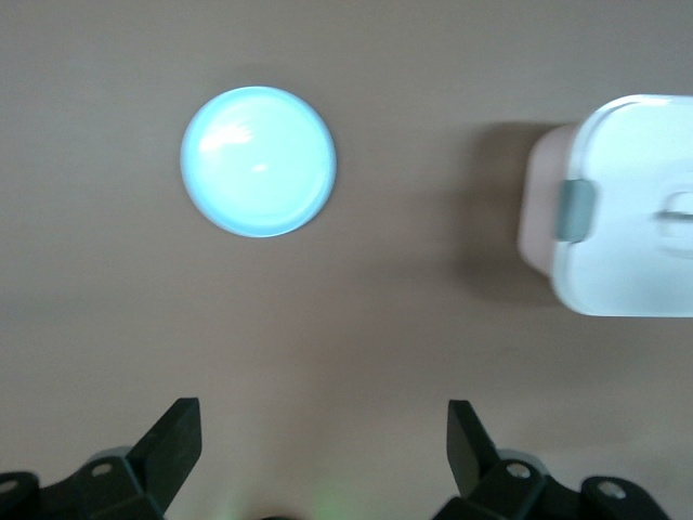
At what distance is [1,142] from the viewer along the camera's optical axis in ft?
1.662

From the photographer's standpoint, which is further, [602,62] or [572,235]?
[602,62]

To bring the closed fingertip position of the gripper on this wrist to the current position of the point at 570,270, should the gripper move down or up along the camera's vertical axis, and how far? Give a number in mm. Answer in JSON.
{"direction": "up", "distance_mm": 56}

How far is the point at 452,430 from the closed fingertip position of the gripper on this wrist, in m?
0.050

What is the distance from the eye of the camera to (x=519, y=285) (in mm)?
618

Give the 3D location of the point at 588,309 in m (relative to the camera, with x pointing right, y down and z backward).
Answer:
(0.267, 0.050, -0.467)

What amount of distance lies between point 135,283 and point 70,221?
111 millimetres

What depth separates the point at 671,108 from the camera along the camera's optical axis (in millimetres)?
418

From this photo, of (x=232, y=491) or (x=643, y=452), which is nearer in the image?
(x=232, y=491)

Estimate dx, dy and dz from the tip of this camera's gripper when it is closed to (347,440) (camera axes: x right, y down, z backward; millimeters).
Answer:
(6, 213, -491)

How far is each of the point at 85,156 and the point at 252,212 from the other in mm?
217

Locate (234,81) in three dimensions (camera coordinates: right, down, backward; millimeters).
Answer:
(-142, -225, -515)

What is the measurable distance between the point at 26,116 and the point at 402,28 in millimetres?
470

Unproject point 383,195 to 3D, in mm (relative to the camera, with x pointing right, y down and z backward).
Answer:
(46, -93, -567)

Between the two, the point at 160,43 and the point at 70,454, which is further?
the point at 70,454

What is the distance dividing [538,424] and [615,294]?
1.035ft

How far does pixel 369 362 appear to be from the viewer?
0.626m

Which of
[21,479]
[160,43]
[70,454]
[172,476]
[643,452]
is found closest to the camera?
[21,479]

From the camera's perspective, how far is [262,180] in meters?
0.539

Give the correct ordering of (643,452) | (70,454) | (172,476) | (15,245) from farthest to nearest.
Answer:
(643,452)
(70,454)
(15,245)
(172,476)

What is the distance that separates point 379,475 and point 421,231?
402 millimetres

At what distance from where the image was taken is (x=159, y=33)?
1.621 ft

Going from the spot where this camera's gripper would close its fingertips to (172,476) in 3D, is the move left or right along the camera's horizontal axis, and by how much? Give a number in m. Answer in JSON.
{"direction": "left", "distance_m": 0.044}

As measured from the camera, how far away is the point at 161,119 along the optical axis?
0.518 meters

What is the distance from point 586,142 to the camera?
42.2 cm

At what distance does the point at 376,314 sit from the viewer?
608mm
